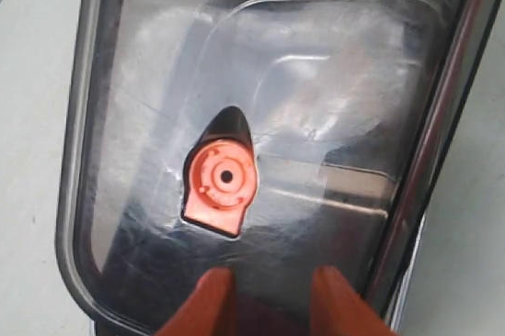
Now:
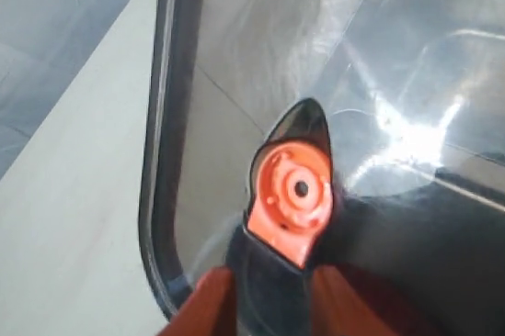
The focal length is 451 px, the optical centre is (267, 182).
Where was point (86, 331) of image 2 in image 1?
out of view
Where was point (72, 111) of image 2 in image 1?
out of view
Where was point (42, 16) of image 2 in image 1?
out of view
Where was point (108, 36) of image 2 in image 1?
out of view
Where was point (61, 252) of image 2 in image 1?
out of view
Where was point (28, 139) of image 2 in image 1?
out of view
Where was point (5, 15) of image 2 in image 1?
out of view
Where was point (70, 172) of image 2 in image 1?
out of view
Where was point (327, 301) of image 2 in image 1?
on the gripper
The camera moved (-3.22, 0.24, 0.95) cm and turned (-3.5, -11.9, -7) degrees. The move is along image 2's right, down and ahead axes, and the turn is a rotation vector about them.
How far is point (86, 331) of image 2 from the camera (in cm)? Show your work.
Match in image 1: out of view, so can't triangulate
Depth ≈ 38.9 cm
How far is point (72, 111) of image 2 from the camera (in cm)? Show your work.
Match in image 1: out of view, so can't triangulate
Depth ≈ 50.9 cm
